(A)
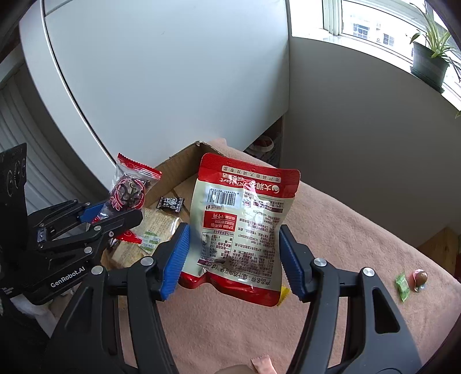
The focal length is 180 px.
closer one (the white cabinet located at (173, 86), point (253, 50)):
white cabinet located at (173, 86)
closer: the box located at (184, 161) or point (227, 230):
point (227, 230)
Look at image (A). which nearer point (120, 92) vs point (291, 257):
point (291, 257)
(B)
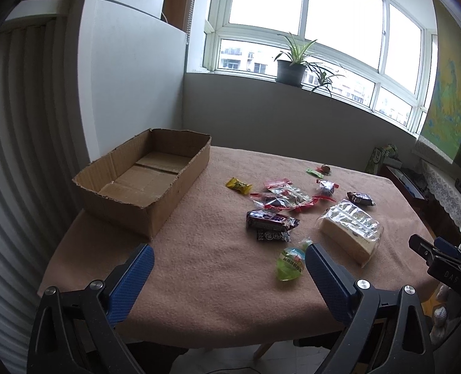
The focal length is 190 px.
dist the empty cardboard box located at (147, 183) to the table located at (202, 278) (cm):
21
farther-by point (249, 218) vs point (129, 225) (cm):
5
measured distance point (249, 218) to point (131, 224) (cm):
17
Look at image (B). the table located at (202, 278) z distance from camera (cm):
20
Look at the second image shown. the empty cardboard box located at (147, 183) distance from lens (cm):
33
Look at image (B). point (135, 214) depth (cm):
20
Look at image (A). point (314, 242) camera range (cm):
22
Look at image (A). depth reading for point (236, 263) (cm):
10
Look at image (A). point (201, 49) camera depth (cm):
26
